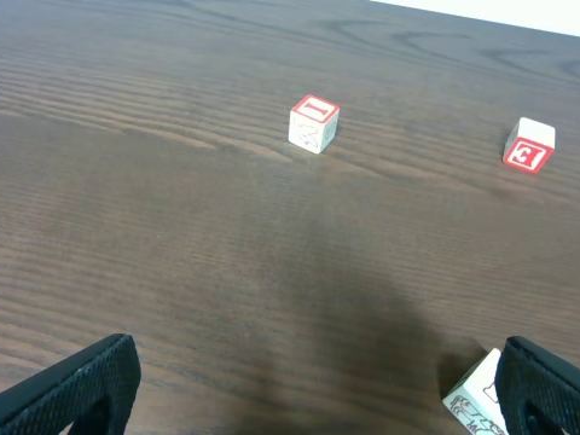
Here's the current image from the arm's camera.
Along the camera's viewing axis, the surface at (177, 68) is 38.4 centimetres out.
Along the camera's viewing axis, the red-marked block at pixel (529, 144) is 30.5 centimetres out.
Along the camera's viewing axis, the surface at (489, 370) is 18.1 centimetres out.
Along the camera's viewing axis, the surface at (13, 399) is 6.5 centimetres out.
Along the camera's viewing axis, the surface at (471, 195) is 30.0 centimetres out.
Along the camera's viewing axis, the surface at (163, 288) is 23.5 centimetres out.
